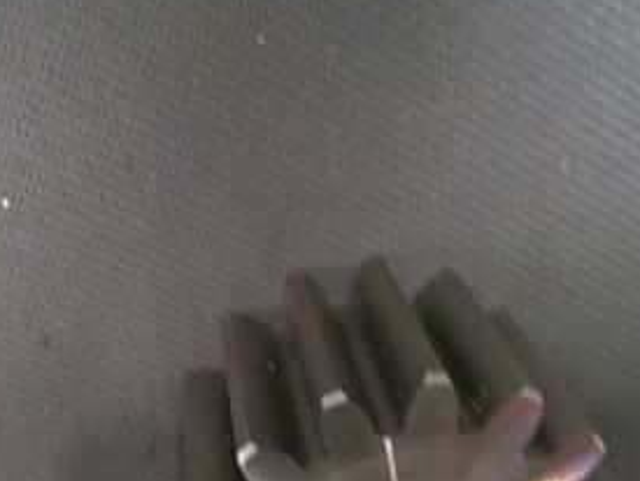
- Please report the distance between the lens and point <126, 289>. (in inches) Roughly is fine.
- Approximately 4 in.
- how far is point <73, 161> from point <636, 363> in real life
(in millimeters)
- Approximately 70 mm.
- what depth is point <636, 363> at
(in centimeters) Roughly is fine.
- Approximately 11 cm.
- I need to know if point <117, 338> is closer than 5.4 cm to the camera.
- No.
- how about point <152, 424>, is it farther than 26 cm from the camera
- No.
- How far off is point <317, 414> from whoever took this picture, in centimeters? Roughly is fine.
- Approximately 8 cm.
